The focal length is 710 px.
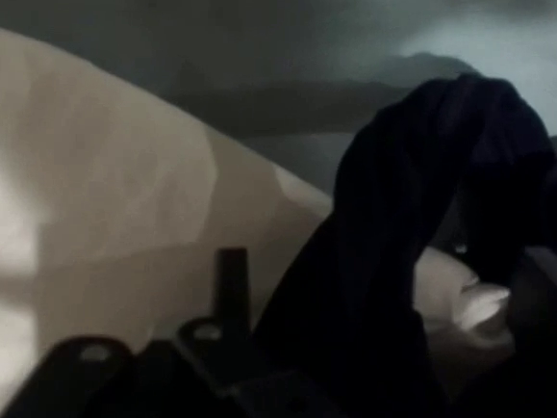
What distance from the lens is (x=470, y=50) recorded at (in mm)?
212

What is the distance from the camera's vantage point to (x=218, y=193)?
0.177 m

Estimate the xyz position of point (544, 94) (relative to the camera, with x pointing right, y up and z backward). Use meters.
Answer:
(0.080, 0.035, -0.217)

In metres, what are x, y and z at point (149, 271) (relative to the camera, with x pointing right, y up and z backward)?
(-0.032, -0.015, -0.172)

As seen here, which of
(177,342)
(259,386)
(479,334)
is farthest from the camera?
(479,334)

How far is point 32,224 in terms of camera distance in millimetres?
172

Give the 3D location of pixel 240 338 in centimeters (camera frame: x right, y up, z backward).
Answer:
(-0.7, -2.2, -12.2)

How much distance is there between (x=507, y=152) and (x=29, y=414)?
0.508 ft

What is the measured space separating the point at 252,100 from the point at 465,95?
0.209 ft

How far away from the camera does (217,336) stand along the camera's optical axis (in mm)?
121

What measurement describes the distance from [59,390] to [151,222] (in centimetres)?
7.3

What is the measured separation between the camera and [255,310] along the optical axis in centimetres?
17.0

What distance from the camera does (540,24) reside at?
0.702ft

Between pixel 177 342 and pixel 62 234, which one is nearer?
pixel 177 342

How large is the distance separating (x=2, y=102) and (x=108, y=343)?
86 millimetres

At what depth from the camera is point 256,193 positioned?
0.592 feet

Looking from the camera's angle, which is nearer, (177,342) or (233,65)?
(177,342)

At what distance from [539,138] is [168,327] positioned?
4.75 inches

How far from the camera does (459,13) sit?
0.687 ft

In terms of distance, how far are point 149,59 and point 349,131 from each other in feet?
0.200

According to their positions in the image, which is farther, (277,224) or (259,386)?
(277,224)

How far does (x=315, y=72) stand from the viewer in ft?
0.674

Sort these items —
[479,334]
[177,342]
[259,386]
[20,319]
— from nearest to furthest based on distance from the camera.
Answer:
1. [259,386]
2. [177,342]
3. [20,319]
4. [479,334]
